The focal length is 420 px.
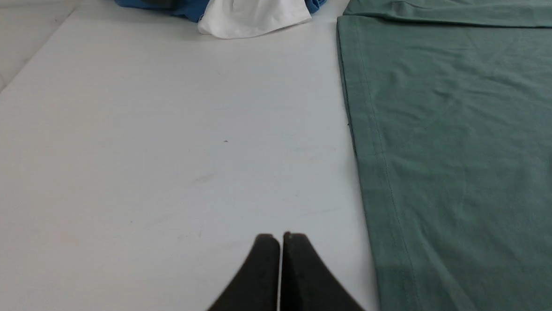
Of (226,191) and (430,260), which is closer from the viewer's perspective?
(430,260)

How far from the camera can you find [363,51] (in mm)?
478

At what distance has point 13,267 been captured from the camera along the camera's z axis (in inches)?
11.31

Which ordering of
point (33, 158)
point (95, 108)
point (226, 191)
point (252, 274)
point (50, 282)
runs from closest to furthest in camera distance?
point (252, 274) → point (50, 282) → point (226, 191) → point (33, 158) → point (95, 108)

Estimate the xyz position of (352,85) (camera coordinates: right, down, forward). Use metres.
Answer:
(0.077, -0.071, 0.427)

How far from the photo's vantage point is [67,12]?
687 mm

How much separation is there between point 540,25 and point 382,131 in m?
0.264

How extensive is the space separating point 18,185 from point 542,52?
0.512m

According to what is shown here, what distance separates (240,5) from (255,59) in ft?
0.345

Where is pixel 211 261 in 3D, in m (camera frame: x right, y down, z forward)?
(-0.042, 0.069, 0.277)

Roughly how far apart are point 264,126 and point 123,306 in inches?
7.61

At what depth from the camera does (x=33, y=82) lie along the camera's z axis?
1.625ft

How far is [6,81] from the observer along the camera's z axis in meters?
0.517

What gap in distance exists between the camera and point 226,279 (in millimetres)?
265

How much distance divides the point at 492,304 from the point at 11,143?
419 millimetres

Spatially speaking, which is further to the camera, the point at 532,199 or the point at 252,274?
the point at 532,199

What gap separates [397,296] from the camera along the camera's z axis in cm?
24.4

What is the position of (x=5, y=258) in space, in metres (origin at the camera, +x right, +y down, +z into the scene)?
(-0.189, 0.072, 0.294)

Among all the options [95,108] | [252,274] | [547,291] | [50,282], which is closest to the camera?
[252,274]

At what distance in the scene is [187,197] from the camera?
0.325 metres

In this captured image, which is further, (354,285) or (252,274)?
(354,285)

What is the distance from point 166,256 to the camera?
11.15 inches

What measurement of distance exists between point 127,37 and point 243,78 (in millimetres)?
215
